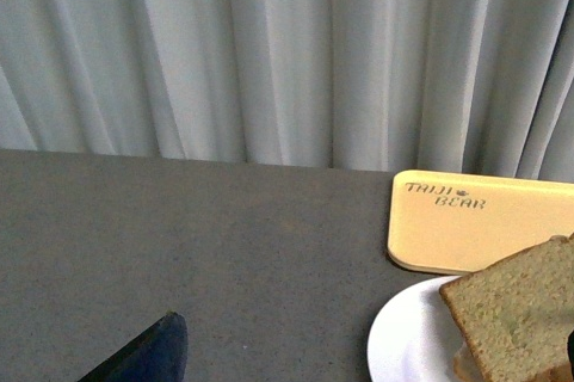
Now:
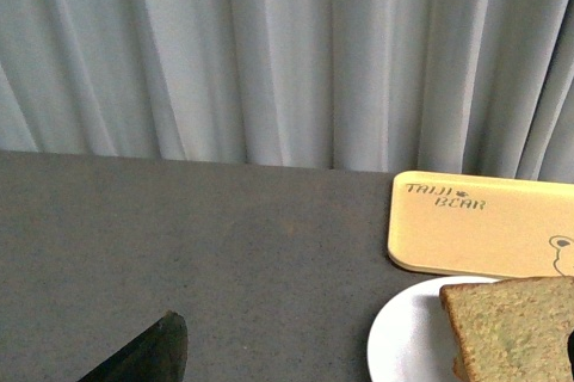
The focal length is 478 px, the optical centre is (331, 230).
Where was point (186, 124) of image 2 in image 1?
[186, 123]
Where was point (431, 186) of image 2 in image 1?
[431, 186]
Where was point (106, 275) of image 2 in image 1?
[105, 274]
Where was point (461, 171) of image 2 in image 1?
[461, 170]
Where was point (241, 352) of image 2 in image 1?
[241, 352]
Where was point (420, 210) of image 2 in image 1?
[420, 209]
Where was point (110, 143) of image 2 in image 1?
[109, 142]
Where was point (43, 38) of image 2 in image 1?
[42, 37]
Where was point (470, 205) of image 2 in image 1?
[470, 205]
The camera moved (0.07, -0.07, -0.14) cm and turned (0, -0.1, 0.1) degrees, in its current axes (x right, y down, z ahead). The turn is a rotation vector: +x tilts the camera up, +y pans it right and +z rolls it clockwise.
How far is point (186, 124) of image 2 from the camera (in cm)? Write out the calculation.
In image 1: (186, 123)
Lens distortion: small
Corrected for the turn = (186, 123) rotated by (0, 0.1, -0.1) degrees = (187, 123)
Disparity in x = 187 - 186 = 1 px, too small to triangulate
Depth by eye ~ 69.8 cm
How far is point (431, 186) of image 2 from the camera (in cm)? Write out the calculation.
In image 1: (431, 186)
Lens distortion: small
Corrected for the turn = (431, 186) rotated by (0, 0.1, -0.1) degrees = (432, 186)
Disparity in x = 432 - 431 = 1 px, too small to triangulate
Depth by eye ~ 67.9 cm
